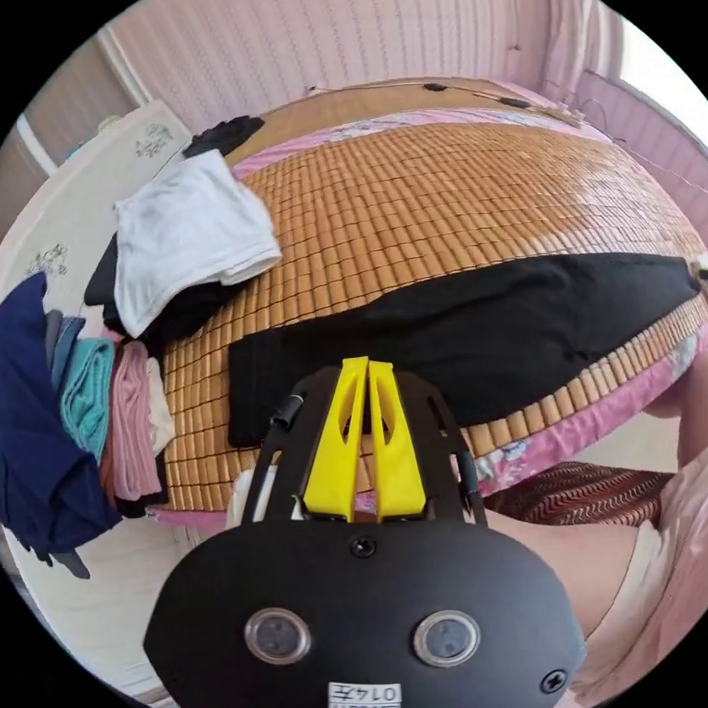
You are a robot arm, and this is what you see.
What depth would a depth sensor at the camera report for the point at (180, 264)? In centimeters, please.
26.0 centimetres

The point at (365, 184) and the point at (219, 198): distance? In centimeters, please.
31.2 centimetres

What distance is the point at (319, 248) from the camera at? In centimeters, please.
40.6 centimetres

What's the depth to the point at (365, 184)? In centimeters, please.
45.5 centimetres

how far is the point at (429, 353) from the point at (539, 341) in real life
In centimeters, please.
15.8 centimetres

Which sits further from the lens, the point at (539, 341) or the point at (219, 198)?
the point at (219, 198)

